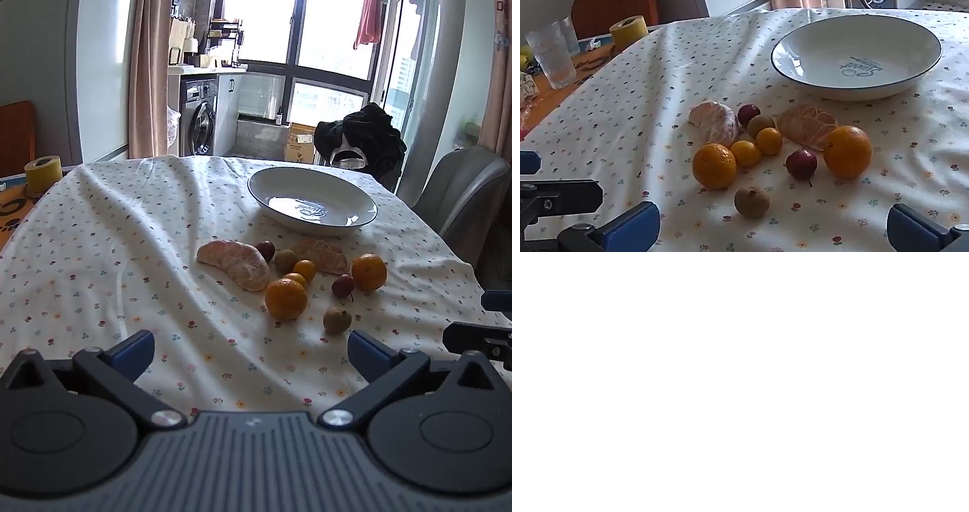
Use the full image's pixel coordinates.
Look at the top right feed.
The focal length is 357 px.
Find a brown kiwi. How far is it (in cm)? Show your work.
Position in the image: (751, 201)
Opposite edges: (734, 203), (770, 203)
Size in pixels = 770 - 734 = 36 px
Real size ≈ 2.8 cm
Distance from the camera = focal length * real size / size in pixels = 357 * 2.8 / 36 = 27.8 cm
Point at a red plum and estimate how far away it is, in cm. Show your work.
Position in the image: (801, 164)
Opposite edges: (786, 158), (815, 171)
Size in pixels = sqrt((815 - 786)^2 + (171 - 158)^2) = 32 px
Real size ≈ 2.7 cm
Distance from the camera = focal length * real size / size in pixels = 357 * 2.7 / 32 = 30.1 cm
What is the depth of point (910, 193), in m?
0.268
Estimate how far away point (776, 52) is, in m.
0.444
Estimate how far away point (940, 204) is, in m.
0.252
